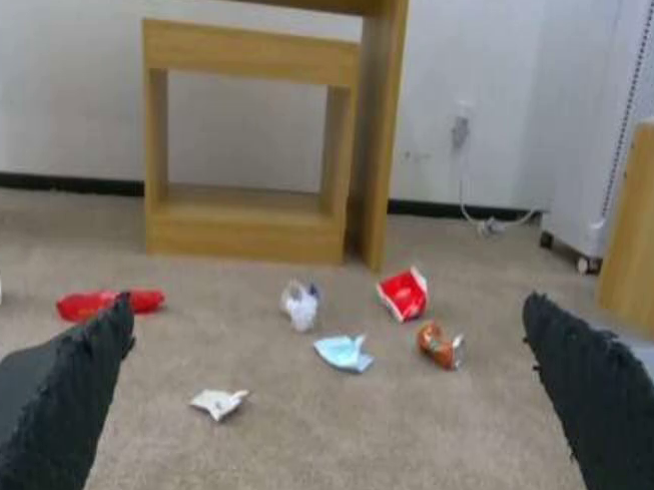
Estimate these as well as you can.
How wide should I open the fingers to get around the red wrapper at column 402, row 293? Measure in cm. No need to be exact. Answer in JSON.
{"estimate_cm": 11}
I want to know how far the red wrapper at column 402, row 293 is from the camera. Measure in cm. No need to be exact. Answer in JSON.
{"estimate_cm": 120}
